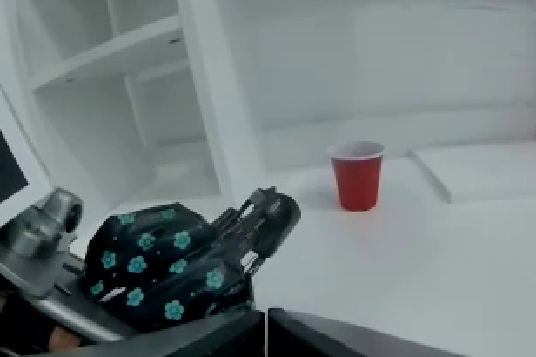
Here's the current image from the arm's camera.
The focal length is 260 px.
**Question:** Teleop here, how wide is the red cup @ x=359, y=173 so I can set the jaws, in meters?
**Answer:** Just about 0.059 m.

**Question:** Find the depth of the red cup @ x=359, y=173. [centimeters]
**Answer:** Looks like 30.8 cm.

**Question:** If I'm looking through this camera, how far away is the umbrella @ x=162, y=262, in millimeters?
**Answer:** 103 mm or so.

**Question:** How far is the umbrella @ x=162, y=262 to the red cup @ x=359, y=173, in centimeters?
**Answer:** They're about 26.2 cm apart.

